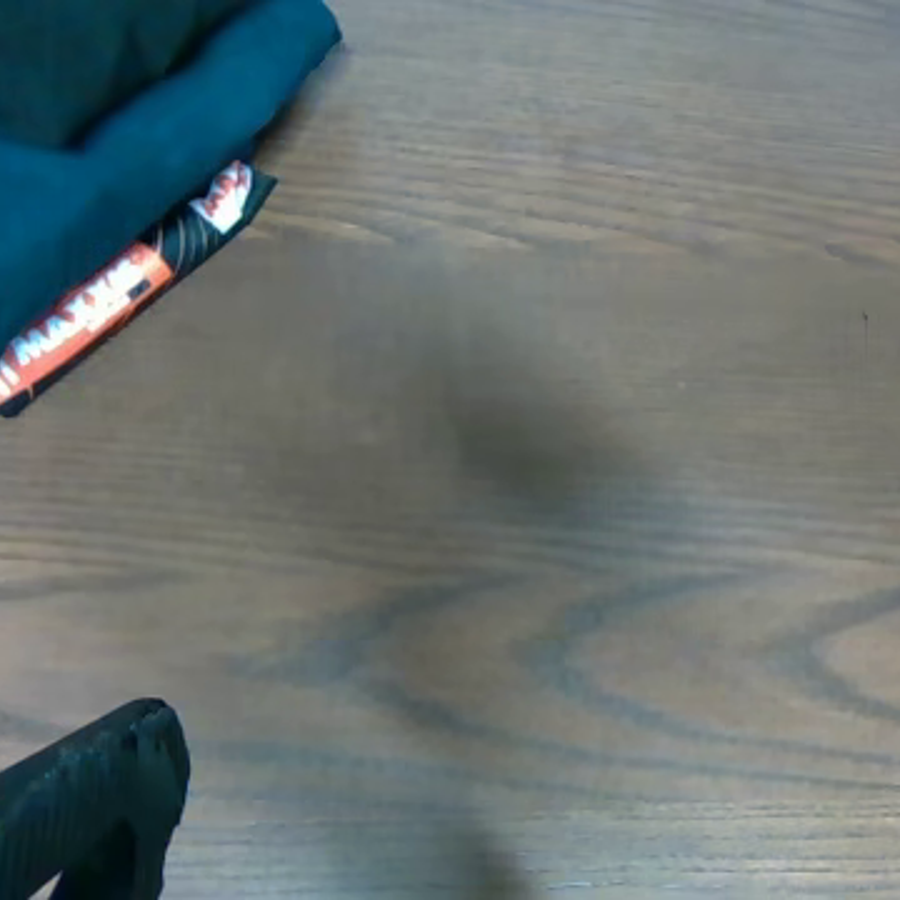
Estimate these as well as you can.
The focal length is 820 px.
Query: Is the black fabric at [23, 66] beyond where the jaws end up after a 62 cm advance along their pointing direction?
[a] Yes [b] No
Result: [b]
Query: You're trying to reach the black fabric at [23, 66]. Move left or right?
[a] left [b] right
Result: [a]
